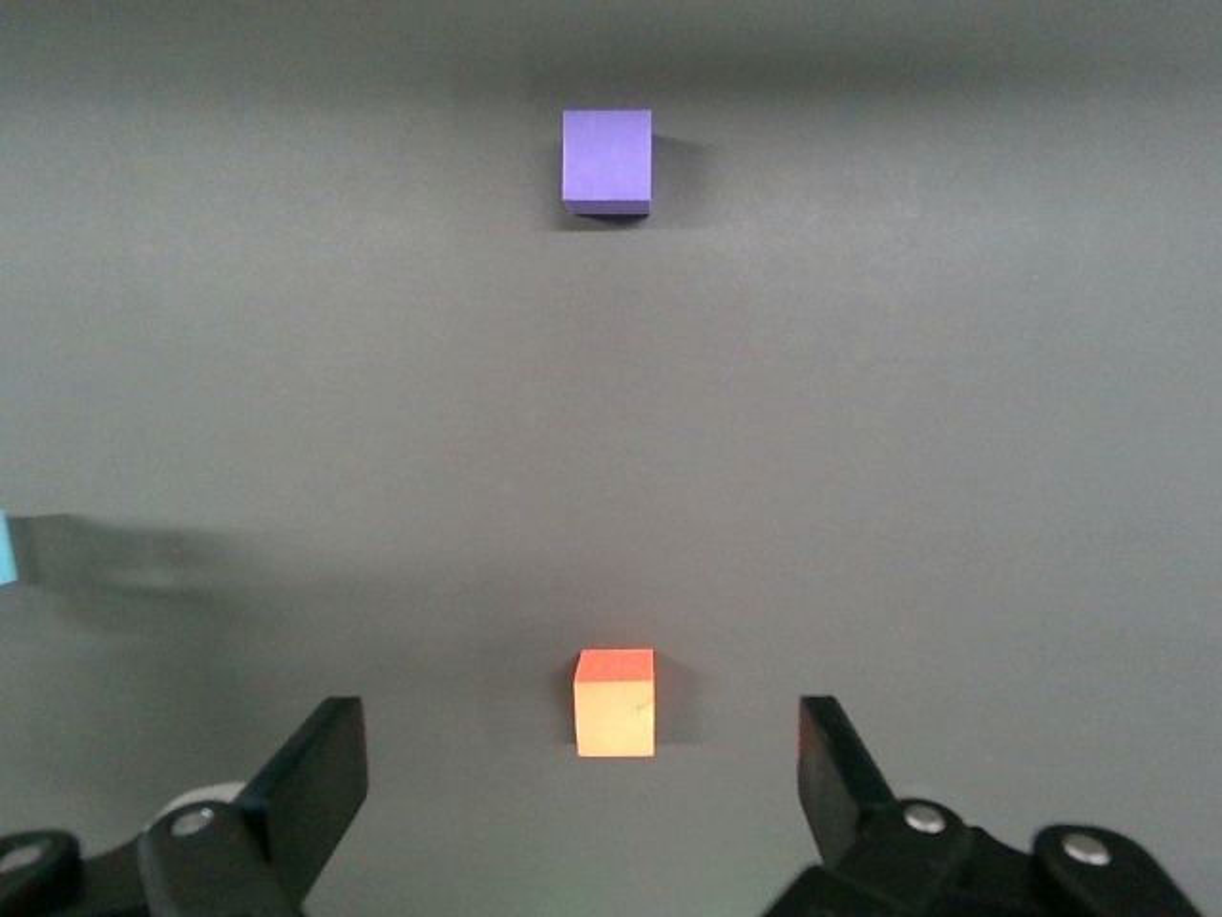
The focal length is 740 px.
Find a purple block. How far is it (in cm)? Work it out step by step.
Location: (608, 144)
Edges: (607, 111), (607, 214)
Size in the image = 214 - 111 = 103 px
True size ~ 7.0 cm
Distance from the camera = focal length * true size / size in the image = 740 * 7.0 / 103 = 50.3 cm
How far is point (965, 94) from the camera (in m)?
0.545
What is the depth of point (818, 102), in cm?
55.1
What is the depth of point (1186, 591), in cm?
59.6
